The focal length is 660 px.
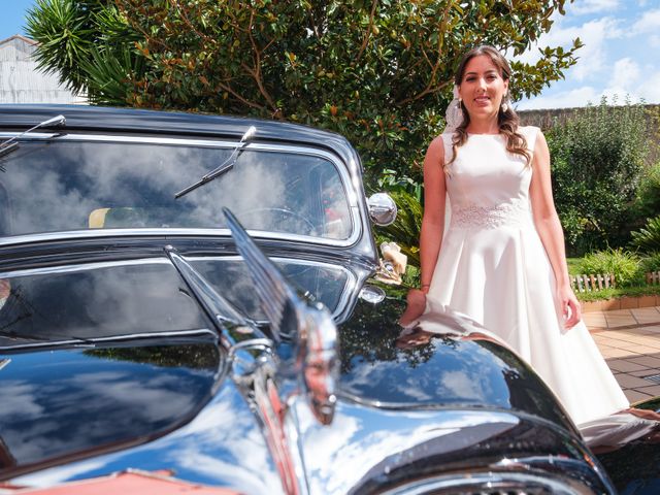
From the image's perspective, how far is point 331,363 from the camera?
0.86 m

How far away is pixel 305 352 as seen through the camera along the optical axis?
85 cm

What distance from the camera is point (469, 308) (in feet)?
7.91

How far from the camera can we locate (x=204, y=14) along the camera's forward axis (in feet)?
19.5

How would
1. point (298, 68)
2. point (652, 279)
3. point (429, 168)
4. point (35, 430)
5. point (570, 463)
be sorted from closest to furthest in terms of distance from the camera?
point (35, 430), point (570, 463), point (429, 168), point (298, 68), point (652, 279)

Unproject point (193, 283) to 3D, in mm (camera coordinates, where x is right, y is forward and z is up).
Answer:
(-302, 1463, -79)

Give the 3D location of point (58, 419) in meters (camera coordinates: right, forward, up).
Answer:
(-0.40, 0.97, -0.25)

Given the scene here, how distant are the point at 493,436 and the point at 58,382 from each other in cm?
71

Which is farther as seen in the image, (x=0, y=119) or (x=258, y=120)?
(x=258, y=120)

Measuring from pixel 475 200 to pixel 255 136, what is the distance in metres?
0.91

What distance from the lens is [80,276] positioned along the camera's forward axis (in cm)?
153

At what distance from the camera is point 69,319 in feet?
4.37

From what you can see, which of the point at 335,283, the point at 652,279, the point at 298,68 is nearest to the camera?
the point at 335,283

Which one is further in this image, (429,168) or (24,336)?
(429,168)

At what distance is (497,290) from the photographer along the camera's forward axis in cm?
245

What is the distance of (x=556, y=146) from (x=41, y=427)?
11590 millimetres

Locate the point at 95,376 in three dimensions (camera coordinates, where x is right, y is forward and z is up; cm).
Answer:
(-38, 108, -21)

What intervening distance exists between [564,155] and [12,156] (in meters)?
10.9

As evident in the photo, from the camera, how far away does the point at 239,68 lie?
238 inches

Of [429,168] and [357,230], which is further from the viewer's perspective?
[429,168]

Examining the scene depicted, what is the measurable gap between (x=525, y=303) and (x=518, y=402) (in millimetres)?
1274

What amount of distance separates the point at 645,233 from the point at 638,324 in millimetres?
3504

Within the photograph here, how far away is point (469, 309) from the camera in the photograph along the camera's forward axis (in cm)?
241
